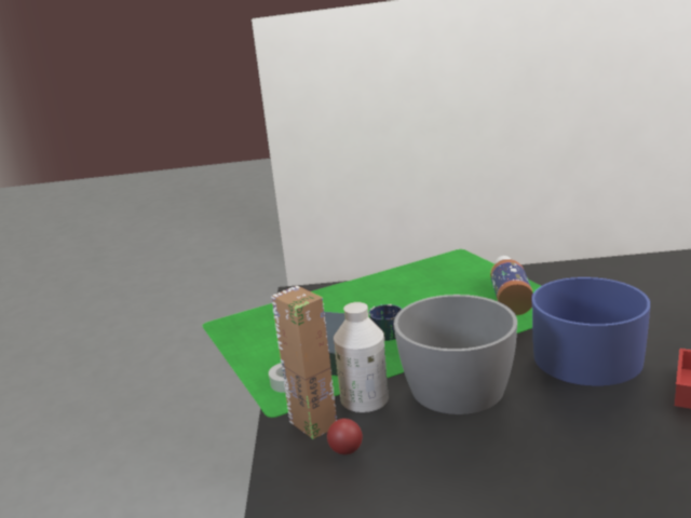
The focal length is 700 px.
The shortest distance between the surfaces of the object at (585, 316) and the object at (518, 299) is 2.7 inches.
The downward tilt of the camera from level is 22 degrees.
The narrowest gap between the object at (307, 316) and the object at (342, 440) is 1.0 inches.
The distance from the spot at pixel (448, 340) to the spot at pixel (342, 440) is 10.0 inches.
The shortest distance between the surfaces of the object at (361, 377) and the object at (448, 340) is 0.6 inches.
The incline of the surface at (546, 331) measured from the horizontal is 89 degrees.
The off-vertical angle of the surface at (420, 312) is 3 degrees.
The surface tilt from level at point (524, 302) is 90 degrees.
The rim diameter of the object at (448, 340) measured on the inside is 5.8 inches.
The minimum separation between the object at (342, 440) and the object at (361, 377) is 2.3 inches.
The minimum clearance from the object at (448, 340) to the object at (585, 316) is 1.8 inches.
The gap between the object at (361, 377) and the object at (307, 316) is 1.3 inches.
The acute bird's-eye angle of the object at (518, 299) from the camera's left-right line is 86 degrees.
